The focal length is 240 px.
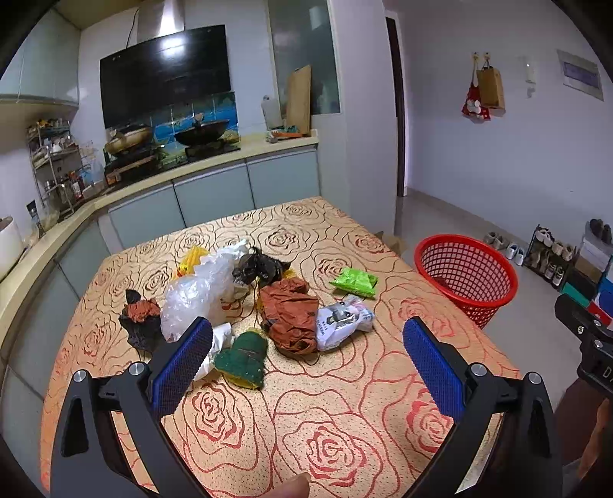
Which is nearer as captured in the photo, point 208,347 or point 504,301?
point 208,347

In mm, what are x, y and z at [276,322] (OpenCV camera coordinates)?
(-29, 66, 223)

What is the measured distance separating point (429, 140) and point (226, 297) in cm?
236.7

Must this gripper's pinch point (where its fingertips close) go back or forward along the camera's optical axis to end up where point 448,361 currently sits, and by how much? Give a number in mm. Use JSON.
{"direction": "back", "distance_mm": 61}

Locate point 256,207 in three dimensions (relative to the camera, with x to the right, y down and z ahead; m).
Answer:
(-0.254, -0.242, 1.167)

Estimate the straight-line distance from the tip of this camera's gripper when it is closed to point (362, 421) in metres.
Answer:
0.133

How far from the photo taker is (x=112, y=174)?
0.813 metres

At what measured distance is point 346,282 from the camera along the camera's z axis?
30.4 centimetres

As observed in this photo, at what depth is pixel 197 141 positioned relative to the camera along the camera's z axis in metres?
1.058

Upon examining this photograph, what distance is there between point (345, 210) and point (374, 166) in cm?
26.8

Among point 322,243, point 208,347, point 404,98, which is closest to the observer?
point 208,347

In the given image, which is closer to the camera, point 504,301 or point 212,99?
point 504,301

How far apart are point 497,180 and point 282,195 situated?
5.674ft

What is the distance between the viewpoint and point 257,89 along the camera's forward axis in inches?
51.82

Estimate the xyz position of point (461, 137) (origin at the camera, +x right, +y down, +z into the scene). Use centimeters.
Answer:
(135.7, -102.1, 154.4)

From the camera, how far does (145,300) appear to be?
9.54 inches

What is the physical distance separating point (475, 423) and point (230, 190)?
1.161m

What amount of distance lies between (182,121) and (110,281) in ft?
4.226

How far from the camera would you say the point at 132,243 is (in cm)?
93.3

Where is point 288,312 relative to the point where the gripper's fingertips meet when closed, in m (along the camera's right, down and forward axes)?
(-0.018, 0.024, 0.106)

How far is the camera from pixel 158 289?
1.181 ft

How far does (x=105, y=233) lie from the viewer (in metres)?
0.837

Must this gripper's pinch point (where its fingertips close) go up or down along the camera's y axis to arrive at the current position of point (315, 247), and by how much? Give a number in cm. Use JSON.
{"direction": "up", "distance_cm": 4.8}

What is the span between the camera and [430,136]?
1.854m

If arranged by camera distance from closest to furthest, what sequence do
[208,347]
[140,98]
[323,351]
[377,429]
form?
[208,347]
[377,429]
[323,351]
[140,98]

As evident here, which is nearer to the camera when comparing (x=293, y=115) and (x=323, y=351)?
(x=323, y=351)

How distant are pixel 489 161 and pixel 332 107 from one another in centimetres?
146.6
